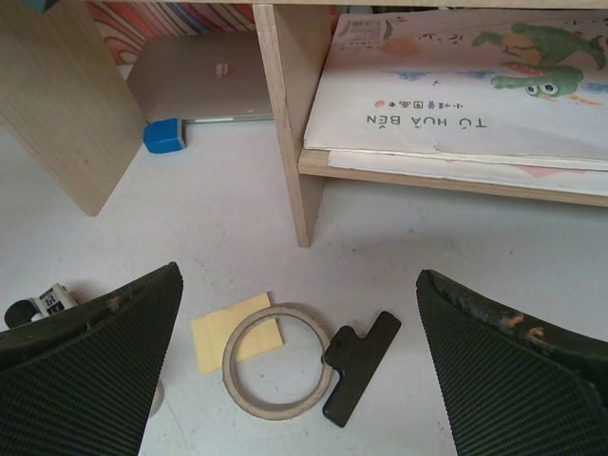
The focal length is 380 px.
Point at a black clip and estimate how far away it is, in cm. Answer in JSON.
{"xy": [355, 356], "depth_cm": 31.0}
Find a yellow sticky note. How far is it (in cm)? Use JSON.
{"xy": [212, 330], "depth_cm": 34.3}
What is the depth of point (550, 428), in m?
0.071
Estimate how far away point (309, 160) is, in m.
0.283
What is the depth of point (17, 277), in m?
0.395
